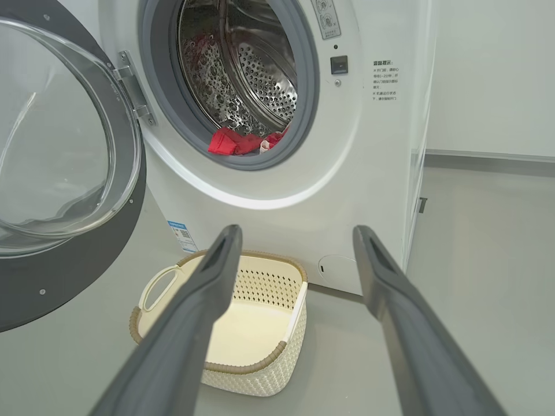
Range to the white wall at (523, 75)? Don't use digits. seventy-two centimetres
How far is the basket at (263, 283) to the white wall at (523, 75)? Don't use digits. eighty-five centimetres
Is the basket at (263, 283) further away from the camera than the point at (452, 91)? Write 1 for yes and 0 for no. 0
Next: the point at (117, 339) or the point at (528, 185), which is closer to the camera? the point at (117, 339)
Does the point at (210, 99) fall at a range of less than 100 centimetres from the camera? Write 1 for yes and 0 for no. 1
